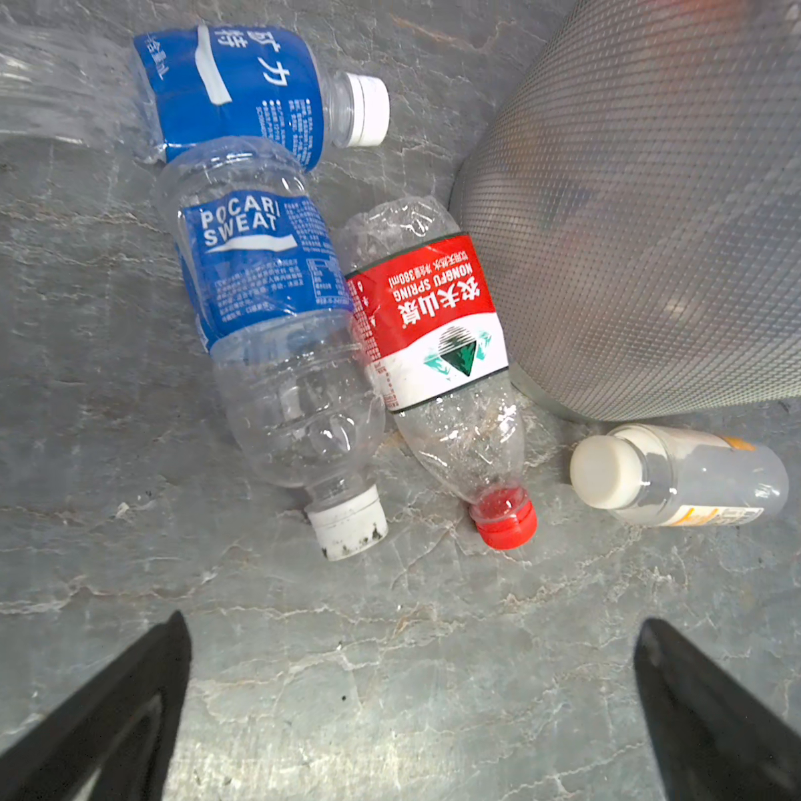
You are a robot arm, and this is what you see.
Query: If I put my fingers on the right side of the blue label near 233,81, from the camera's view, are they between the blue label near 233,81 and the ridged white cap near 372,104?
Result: yes
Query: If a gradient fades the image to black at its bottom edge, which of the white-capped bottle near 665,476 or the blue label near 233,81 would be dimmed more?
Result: the white-capped bottle
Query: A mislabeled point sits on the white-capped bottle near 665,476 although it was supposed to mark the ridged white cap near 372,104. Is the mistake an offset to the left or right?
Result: right
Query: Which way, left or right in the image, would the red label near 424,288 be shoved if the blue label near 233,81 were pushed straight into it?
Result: right
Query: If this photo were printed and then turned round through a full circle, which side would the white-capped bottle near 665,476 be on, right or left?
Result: right
